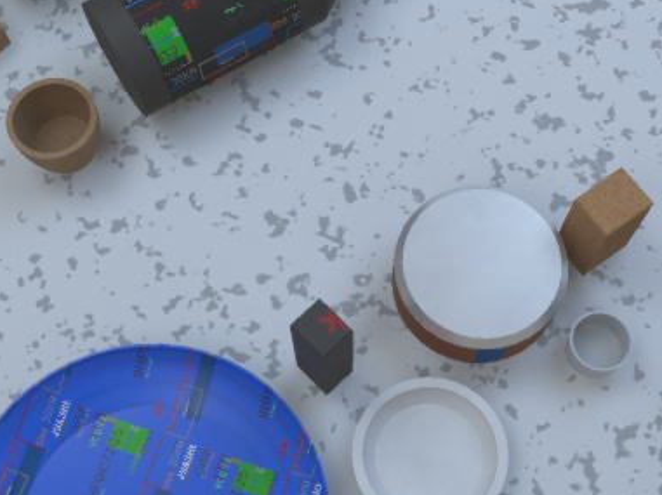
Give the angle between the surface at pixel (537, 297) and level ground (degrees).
About 0°

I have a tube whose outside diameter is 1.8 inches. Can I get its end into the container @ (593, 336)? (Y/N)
N

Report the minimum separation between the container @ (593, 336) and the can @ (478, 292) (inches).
About 0.4 inches

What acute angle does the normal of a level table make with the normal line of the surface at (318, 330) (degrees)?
About 0°

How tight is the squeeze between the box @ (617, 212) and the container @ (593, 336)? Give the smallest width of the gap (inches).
About 1.0 inches

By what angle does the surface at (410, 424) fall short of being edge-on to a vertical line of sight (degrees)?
About 90°

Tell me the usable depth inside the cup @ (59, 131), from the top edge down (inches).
About 1.0 inches

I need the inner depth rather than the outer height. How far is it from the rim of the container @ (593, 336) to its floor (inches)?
About 0.7 inches

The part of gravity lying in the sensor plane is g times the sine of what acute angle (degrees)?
About 21°

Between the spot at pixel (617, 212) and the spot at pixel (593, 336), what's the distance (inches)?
About 2.8 inches

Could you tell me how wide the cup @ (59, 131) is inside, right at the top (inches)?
About 1.6 inches

